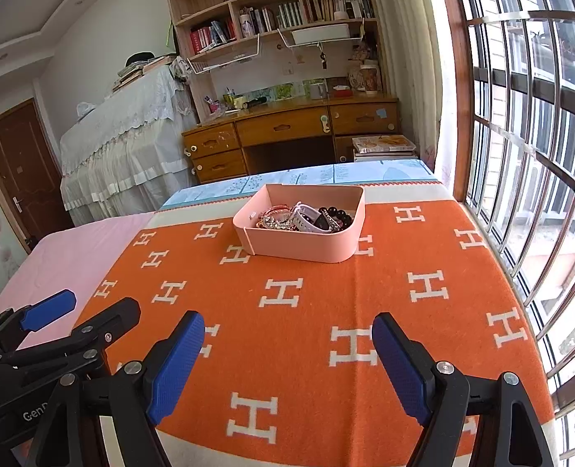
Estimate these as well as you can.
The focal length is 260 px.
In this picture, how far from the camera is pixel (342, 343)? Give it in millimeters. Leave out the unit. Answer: 226
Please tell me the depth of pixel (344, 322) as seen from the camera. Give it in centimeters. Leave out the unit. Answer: 24.6
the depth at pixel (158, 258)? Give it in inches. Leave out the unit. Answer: 16.5
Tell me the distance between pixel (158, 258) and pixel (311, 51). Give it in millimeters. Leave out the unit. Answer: 1655
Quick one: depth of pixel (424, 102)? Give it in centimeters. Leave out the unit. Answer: 67.2
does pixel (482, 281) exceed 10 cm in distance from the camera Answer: yep
